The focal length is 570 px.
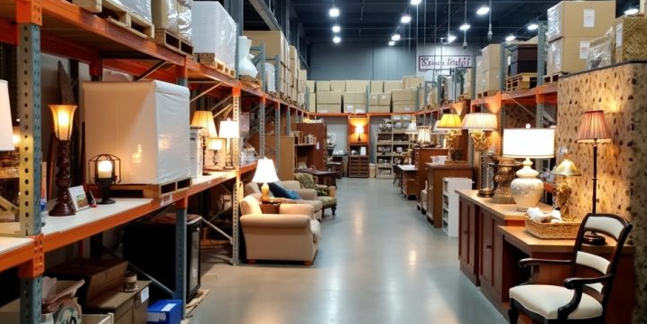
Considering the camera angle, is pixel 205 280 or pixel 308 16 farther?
pixel 308 16

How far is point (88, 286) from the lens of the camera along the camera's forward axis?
11.9 ft

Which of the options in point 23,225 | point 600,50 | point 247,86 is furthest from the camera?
point 247,86

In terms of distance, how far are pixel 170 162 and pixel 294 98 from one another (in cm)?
937

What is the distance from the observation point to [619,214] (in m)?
4.55

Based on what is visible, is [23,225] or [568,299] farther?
[568,299]

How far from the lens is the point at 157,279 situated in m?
4.86

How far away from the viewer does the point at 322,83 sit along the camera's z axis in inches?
829

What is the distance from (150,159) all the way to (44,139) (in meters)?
1.10

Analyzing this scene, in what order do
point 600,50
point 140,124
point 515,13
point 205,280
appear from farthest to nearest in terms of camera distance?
point 515,13
point 205,280
point 600,50
point 140,124

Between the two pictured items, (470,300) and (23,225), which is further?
(470,300)

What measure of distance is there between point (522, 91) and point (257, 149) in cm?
528

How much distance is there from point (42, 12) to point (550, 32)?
18.7 feet

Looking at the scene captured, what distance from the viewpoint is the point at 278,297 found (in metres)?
5.70

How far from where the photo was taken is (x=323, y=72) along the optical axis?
1001 inches

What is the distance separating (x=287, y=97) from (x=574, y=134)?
7391 mm

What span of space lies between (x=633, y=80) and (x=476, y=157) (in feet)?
18.5

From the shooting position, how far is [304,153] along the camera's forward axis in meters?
15.0

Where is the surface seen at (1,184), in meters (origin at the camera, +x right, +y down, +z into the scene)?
(-1.61, 0.11, 2.77)

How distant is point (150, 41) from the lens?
3888 millimetres

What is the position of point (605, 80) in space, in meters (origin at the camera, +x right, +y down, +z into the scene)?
(2.30, -0.66, 4.73)

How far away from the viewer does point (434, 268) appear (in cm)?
706

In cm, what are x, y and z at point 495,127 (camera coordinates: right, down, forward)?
(240, -48, 801)
